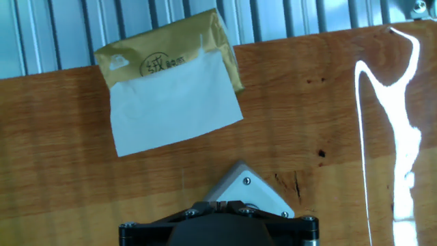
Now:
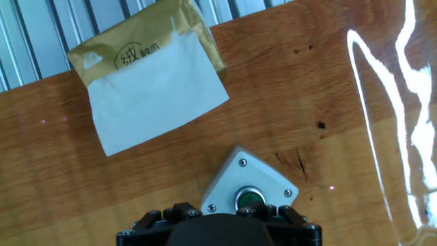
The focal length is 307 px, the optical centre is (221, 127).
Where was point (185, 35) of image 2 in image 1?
[210, 53]
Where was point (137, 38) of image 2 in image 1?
[165, 49]
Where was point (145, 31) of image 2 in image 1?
[174, 43]
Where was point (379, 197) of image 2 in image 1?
[365, 228]
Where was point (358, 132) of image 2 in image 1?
[355, 165]
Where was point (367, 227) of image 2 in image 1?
out of view
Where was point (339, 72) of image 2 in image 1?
[345, 107]
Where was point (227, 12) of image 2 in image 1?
[249, 34]
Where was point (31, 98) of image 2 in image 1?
[48, 86]
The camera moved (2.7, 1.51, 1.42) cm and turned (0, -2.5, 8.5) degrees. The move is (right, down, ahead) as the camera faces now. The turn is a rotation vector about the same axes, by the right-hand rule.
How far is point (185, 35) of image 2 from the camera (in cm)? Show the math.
Match in image 1: (210, 53)
Lens distortion: small
Corrected for the turn = (210, 53) rotated by (0, 2.5, -8.5) degrees = (213, 55)
Shift in x = 213 - 185 = 28 px
Pixels from centre = 213 - 221 = -8 px
Depth = (focal length · move right - pixels from centre · move ahead) / shift = (307 · 2.7 - (-8) · 1.42) / 28 = (828.9 - (-11.36)) / 28 = 840.26 / 28 = 30.0 cm
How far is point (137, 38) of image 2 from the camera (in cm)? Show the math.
Match in image 1: (165, 49)
Lens distortion: small
Corrected for the turn = (165, 49) rotated by (0, 2.5, -8.5) degrees = (168, 58)
Shift in x = 168 - 137 = 31 px
Pixels from centre = 168 - 221 = -53 px
Depth = (focal length · move right - pixels from centre · move ahead) / shift = (307 · 2.7 - (-53) · 1.42) / 31 = (828.9 - (-75.26)) / 31 = 904.16 / 31 = 29.2 cm
